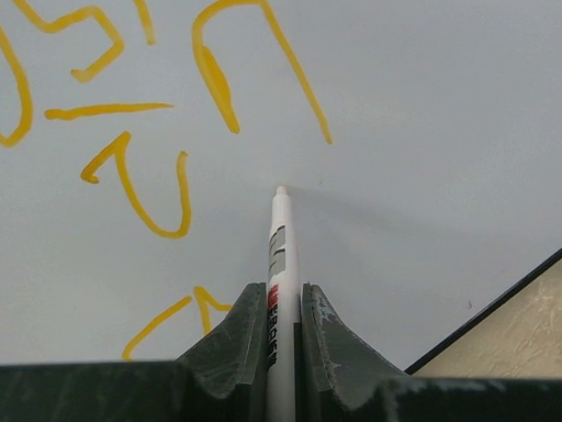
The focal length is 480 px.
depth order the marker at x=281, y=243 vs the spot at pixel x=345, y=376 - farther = the marker at x=281, y=243
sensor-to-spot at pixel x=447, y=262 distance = 0.226m
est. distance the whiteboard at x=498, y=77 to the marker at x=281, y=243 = 0.115m
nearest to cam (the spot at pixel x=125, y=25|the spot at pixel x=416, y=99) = the spot at pixel x=125, y=25
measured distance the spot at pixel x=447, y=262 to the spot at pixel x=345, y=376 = 0.164m
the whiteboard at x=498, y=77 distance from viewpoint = 0.191m
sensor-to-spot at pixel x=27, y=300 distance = 0.197m
